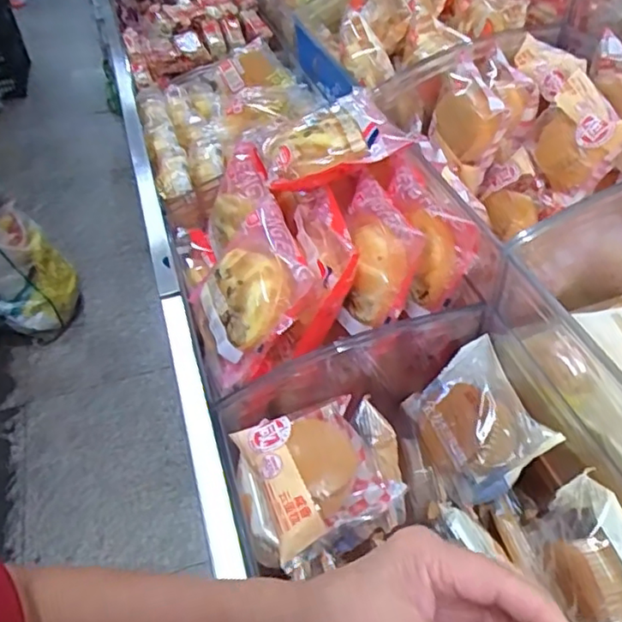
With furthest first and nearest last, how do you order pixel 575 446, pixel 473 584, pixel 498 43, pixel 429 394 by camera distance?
pixel 498 43 → pixel 429 394 → pixel 575 446 → pixel 473 584

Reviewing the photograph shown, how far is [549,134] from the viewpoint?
24.10 inches

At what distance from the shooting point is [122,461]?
1.53 m

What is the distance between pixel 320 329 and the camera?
1.786ft

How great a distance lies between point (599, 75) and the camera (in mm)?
608

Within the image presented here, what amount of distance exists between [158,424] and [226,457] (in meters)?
1.15

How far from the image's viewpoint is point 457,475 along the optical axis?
0.50 m

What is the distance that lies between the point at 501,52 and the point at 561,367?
38.1 cm

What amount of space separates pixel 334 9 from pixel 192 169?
0.36 meters

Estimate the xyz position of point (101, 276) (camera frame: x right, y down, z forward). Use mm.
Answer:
(-687, -114, 2016)

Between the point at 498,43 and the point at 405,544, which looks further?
the point at 498,43

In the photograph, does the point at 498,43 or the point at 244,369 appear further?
the point at 498,43

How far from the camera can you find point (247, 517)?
482 millimetres

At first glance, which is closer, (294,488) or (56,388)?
(294,488)

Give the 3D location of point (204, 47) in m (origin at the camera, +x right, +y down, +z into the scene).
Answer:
(-0.170, -0.421, 0.982)

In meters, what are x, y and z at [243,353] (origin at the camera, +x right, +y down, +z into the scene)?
(-0.057, 0.036, 0.520)

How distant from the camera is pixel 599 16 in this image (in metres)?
0.70

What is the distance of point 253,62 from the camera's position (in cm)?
82.6

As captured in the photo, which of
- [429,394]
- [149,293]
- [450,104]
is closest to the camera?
[429,394]

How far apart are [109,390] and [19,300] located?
382mm

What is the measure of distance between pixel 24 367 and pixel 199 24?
3.890 feet

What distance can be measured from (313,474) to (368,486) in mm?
54

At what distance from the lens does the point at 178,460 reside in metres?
1.54
